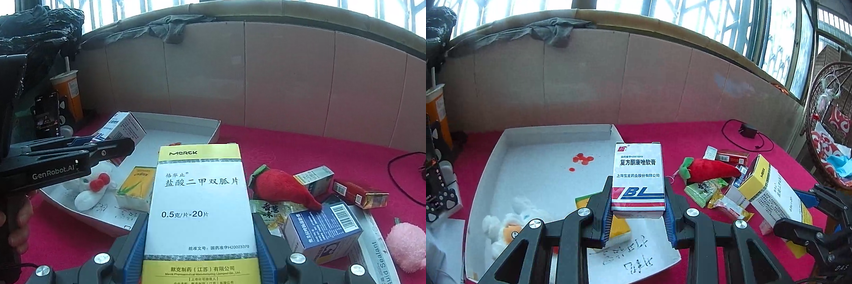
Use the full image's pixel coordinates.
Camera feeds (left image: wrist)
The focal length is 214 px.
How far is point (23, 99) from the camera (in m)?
0.419
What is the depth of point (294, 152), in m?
0.402
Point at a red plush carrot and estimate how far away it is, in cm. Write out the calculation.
Pixel: (281, 186)
Opposite edges: (282, 202), (291, 175)
Size in pixels = √((291 − 282)² + (202 − 175)²) = 28 px
Actual size ≈ 3.3 cm
Distance from the camera = focal length × actual size ÷ size in pixels = 214 × 3.3 ÷ 28 = 25.2 cm
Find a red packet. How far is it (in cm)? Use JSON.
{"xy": [362, 195], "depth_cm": 21.5}
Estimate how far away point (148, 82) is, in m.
0.537
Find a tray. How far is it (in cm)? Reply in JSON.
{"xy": [188, 128], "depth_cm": 47.8}
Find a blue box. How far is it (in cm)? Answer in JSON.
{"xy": [323, 228], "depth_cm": 18.7}
